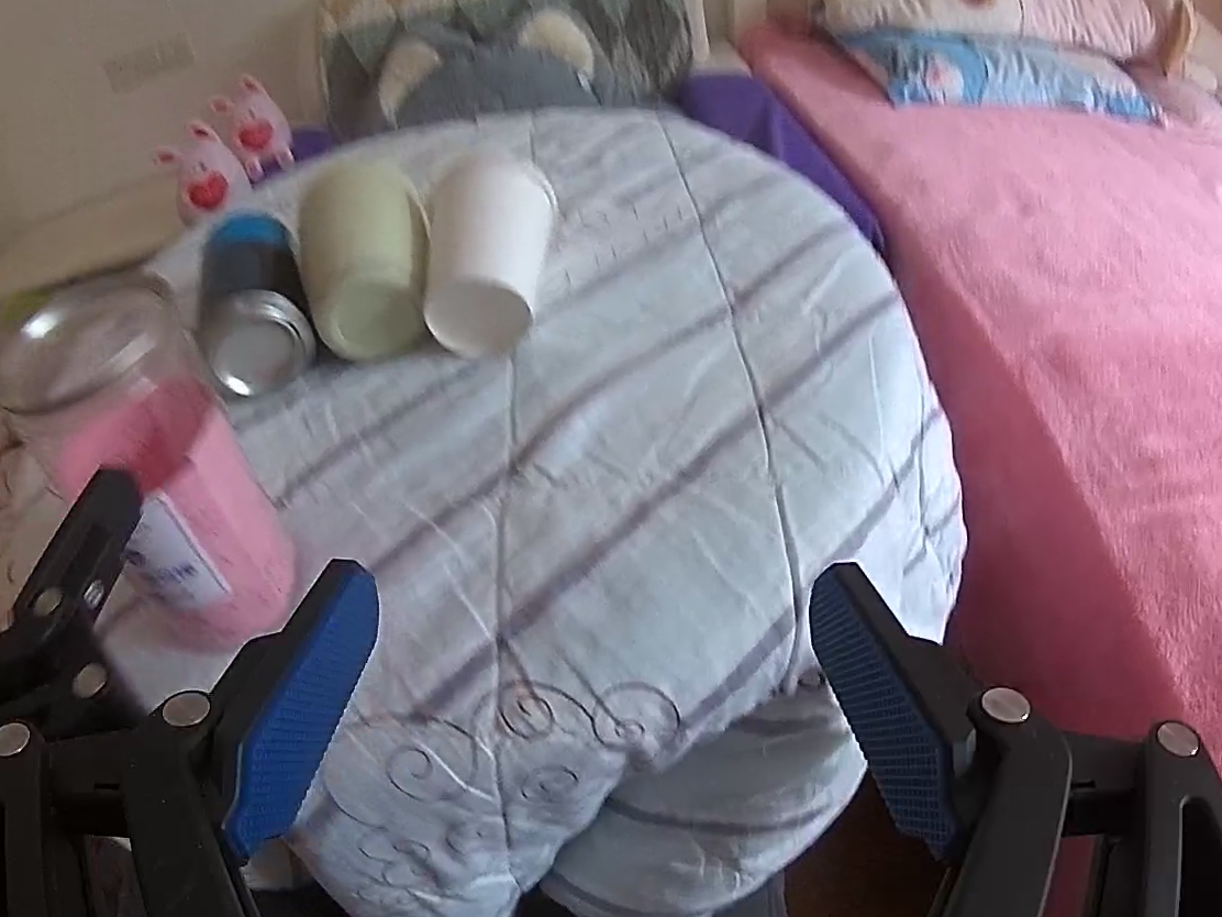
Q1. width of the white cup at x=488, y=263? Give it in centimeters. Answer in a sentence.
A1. The white cup at x=488, y=263 has a width of 5.9 cm.

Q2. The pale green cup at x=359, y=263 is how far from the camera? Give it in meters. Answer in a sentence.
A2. From where the picture was taken, the pale green cup at x=359, y=263 is about 0.316 m away.

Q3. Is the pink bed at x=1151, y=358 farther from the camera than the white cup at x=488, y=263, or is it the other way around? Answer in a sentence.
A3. Of the pink bed at x=1151, y=358 and the white cup at x=488, y=263, the one with the larger depth is the pink bed.

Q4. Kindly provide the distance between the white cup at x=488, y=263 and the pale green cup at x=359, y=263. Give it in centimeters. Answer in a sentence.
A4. The segment joining the white cup at x=488, y=263 and the pale green cup at x=359, y=263 has a length of 6.5 cm.

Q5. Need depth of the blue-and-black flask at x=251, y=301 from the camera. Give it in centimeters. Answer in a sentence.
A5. The depth of the blue-and-black flask at x=251, y=301 is 30.8 cm.

